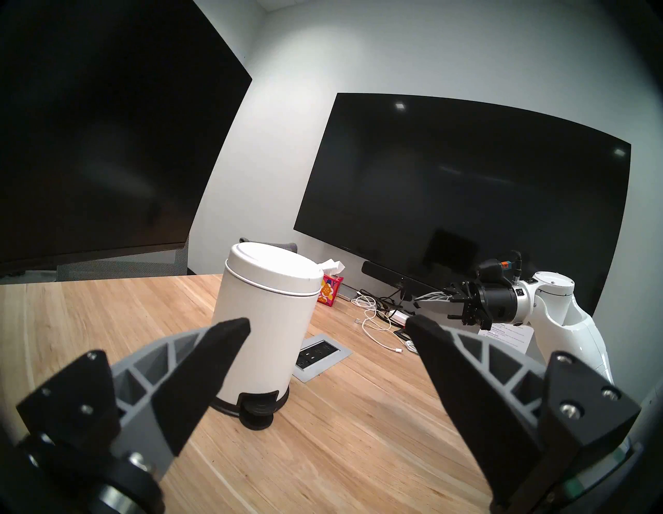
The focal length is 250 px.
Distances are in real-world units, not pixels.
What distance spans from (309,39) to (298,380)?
254.8 cm

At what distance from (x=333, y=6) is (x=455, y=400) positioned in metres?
2.80

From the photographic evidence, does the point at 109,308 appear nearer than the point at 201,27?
No

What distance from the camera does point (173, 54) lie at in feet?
0.83

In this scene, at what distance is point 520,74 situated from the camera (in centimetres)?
110.6

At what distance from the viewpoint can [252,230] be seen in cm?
215.0

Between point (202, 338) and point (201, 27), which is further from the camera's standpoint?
point (201, 27)

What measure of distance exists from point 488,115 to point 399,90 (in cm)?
62.6

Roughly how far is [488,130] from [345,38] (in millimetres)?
1402

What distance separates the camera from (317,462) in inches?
14.08

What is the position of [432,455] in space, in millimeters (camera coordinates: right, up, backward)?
(200, -389, -428)

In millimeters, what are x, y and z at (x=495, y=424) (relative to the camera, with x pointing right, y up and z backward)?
(44, -45, -57)

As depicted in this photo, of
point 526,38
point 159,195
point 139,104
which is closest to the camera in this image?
point 139,104

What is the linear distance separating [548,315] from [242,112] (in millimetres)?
2741

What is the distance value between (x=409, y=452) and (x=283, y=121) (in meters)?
2.23

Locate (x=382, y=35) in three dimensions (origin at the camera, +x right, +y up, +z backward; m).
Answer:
(0.376, 1.559, -1.564)

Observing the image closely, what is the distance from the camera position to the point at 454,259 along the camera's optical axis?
3.854ft

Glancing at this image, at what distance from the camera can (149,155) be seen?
0.30 metres

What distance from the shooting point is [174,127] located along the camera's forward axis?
31.9 cm

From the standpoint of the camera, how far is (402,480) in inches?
14.11

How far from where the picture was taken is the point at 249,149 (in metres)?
2.23

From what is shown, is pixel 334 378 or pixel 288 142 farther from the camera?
pixel 288 142

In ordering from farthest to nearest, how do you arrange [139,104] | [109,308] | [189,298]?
[189,298], [109,308], [139,104]
